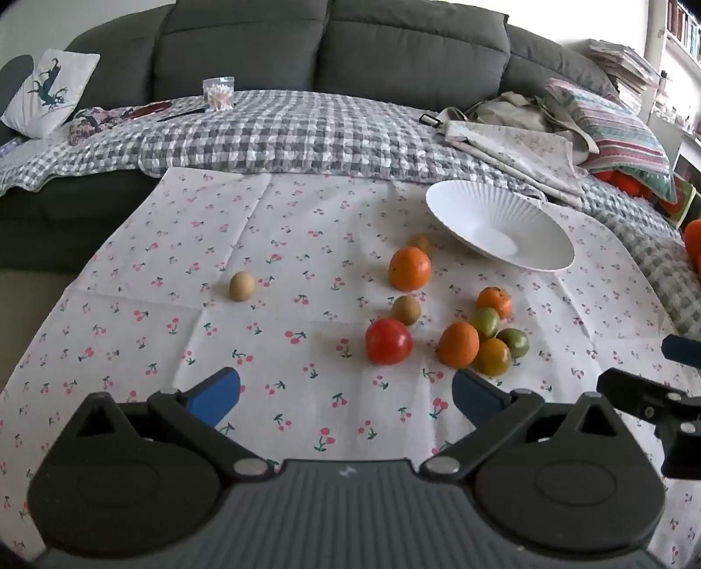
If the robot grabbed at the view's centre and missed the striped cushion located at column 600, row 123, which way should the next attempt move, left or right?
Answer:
right
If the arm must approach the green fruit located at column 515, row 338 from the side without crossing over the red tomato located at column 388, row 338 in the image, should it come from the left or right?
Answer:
right
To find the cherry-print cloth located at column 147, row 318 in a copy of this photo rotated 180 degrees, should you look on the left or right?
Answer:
right
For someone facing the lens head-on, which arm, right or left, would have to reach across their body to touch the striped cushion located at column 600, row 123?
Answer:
right
